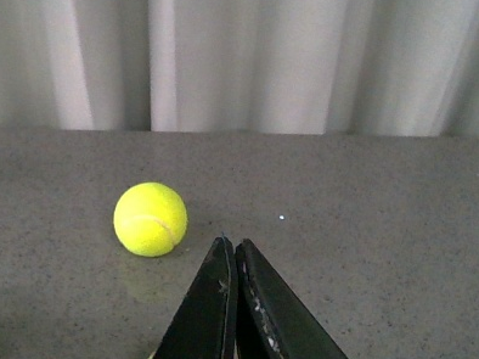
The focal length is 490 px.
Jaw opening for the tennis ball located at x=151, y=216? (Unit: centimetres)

6.6 centimetres

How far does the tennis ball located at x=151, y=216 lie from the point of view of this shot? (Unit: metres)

0.422 metres

